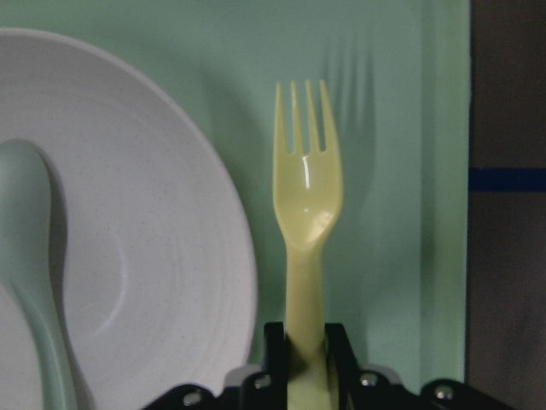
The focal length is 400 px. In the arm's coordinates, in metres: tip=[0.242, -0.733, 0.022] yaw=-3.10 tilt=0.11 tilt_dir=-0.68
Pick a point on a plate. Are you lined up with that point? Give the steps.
Plate: pixel (154, 272)
Going straight down, the gripper lands at: (304, 349)
Error right in the image ≈ -0.066 m
Error up in the image ≈ 0.030 m
Image right, in the arm's axes = (cos(yaw), sin(yaw)) = (cos(-3.10), sin(-3.10)) = (-0.999, -0.042)
Image up, in the arm's axes = (-sin(yaw), cos(yaw)) = (0.042, -0.999)
Move = error right × image right + error up × image up = -0.066 × (-0.999, -0.042) + 0.030 × (0.042, -0.999) = (0.067, -0.027) m
Target = tip + move = (0.242, -0.733) + (0.067, -0.027) = (0.309, -0.760) m
Length of the move = √(0.067² + (-0.027)²) = 0.072 m
Lined up (within 0.02 m)? 0.072 ≥ 0.02, so no
